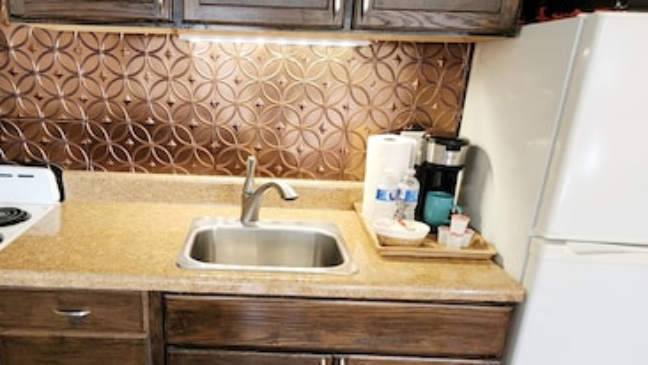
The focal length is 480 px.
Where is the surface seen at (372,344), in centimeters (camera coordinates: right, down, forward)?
(13, 46, 135)

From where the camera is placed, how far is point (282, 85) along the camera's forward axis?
6.03ft

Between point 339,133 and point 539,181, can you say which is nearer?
point 539,181

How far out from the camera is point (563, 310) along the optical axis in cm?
136

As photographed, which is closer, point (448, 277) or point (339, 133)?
point (448, 277)

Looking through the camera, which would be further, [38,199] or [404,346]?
[38,199]

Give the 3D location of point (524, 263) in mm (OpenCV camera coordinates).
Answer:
(526, 225, 1375)

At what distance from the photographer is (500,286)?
136cm

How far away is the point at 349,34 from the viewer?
150 centimetres

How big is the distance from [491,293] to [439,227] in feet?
1.09

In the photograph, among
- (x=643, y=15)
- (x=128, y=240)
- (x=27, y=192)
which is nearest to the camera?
(x=643, y=15)

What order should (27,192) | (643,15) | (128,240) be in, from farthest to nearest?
(27,192) > (128,240) > (643,15)

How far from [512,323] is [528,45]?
0.77 m

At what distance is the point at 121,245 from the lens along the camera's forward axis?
1400 mm

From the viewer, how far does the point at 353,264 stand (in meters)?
1.41

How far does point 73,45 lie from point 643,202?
183 centimetres

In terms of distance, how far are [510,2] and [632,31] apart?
0.37m

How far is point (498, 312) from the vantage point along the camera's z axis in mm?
1369

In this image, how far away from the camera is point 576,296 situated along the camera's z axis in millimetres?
1349

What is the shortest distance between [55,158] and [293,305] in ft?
3.85

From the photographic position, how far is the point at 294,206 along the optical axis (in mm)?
1908

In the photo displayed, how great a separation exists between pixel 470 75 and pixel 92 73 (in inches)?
54.7

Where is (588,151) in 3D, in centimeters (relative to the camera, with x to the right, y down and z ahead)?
(61, -6, 127)
